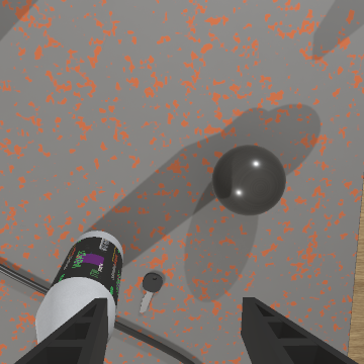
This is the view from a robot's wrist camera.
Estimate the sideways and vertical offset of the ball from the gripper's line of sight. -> 60 millimeters to the right, 39 millimeters up
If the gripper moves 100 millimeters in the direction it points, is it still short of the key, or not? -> yes
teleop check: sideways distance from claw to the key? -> 11 millimeters to the left
